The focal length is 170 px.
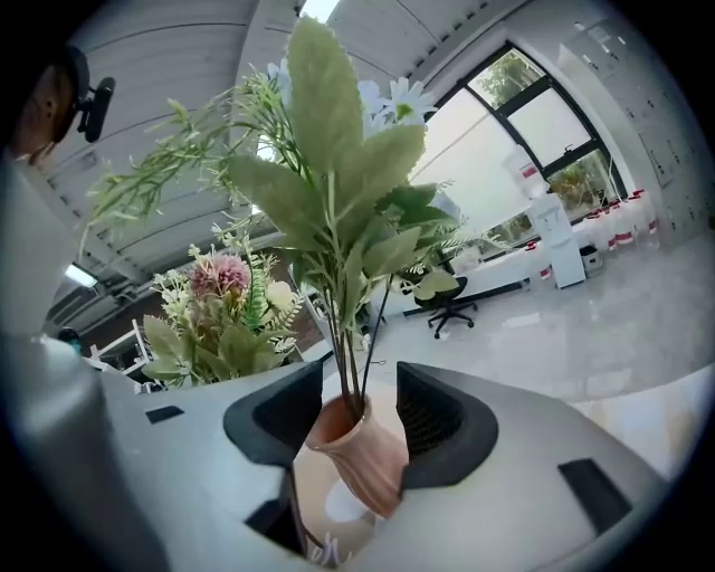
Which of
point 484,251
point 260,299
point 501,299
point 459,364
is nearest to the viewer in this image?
point 260,299

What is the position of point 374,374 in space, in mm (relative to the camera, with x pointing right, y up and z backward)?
(182, -997, -1679)

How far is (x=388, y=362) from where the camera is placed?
1768 mm

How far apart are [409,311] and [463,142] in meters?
2.63

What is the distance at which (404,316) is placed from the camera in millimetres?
2854

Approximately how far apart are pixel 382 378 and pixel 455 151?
286.4 cm

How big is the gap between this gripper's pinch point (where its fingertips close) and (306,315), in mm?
3255

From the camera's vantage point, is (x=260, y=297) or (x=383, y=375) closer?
(x=260, y=297)

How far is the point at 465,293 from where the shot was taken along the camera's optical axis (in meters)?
1.96

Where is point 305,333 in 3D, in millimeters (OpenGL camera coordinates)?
(-980, -957, -3009)

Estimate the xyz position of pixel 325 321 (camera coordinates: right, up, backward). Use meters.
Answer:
(-0.562, -0.676, -2.865)

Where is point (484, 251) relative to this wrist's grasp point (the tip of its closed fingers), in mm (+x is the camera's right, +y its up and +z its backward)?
(1716, 466, -1848)

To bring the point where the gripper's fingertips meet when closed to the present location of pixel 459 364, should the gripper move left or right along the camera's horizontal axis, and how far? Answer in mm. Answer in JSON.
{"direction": "right", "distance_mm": 817}

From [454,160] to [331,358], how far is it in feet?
12.38

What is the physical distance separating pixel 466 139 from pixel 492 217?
1056mm

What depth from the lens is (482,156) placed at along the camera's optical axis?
1496 millimetres

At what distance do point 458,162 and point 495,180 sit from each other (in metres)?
0.53

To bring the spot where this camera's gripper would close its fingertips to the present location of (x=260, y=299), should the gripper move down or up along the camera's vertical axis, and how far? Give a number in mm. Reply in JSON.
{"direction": "up", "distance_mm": 36}

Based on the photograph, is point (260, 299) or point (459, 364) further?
point (459, 364)

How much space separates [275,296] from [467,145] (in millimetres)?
2658

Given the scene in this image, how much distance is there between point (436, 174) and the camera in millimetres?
2001

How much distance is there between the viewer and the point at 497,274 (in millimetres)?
1603

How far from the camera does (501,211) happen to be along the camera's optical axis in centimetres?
162.1

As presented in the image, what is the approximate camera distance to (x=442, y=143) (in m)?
1.74

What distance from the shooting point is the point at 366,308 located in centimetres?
293.2

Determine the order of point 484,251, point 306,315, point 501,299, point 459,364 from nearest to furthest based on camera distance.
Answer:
1. point 459,364
2. point 501,299
3. point 484,251
4. point 306,315

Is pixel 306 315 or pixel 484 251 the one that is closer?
pixel 484 251
